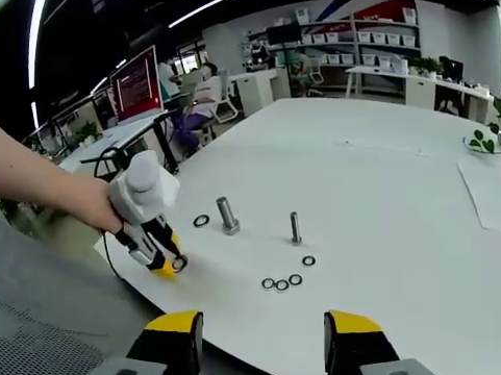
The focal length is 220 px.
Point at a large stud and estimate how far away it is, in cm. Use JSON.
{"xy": [227, 215], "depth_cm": 37.0}
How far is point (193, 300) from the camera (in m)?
0.30
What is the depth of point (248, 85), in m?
3.29
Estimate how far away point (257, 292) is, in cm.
29.1
